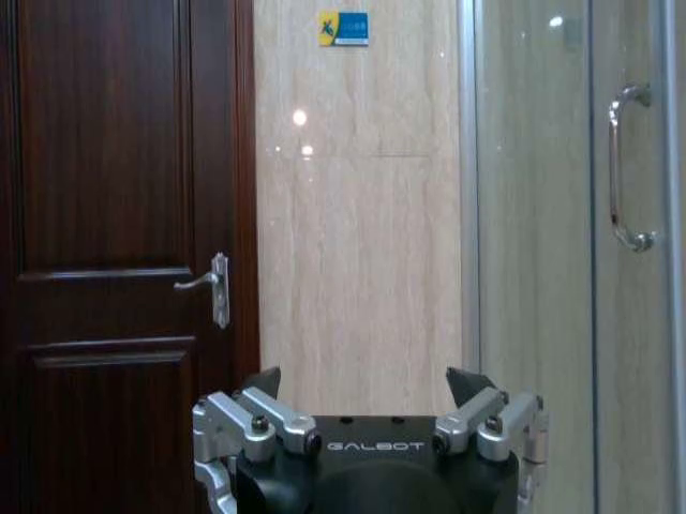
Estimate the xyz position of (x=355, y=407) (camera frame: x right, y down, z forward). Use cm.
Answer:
(2.1, 27.8, 88.0)

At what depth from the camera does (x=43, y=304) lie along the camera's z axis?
899mm

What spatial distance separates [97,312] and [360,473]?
3.400 feet

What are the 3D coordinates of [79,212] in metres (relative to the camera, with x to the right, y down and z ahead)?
(-0.711, -0.099, 0.908)

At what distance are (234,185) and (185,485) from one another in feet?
2.062

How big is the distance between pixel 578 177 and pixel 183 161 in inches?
35.39

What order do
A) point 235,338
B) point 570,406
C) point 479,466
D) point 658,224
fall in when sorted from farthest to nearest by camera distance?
point 235,338, point 570,406, point 658,224, point 479,466

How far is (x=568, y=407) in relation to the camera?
556mm

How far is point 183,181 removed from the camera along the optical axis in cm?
92.9

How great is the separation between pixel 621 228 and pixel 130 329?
1069mm

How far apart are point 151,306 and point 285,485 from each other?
94.9 cm

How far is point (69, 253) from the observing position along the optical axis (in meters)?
0.906

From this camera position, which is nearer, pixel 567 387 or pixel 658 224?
pixel 658 224

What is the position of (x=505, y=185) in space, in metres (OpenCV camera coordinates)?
(0.375, -0.136, 0.818)

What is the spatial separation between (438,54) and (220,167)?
62.3 centimetres

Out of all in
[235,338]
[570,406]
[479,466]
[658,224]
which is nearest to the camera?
[479,466]

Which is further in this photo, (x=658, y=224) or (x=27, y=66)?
(x=27, y=66)

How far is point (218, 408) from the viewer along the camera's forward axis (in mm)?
147

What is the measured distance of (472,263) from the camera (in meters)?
0.873

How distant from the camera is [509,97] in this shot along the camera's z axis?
2.643 ft

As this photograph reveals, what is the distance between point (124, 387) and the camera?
3.013 ft

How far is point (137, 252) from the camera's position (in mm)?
920

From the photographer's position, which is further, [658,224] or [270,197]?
[270,197]
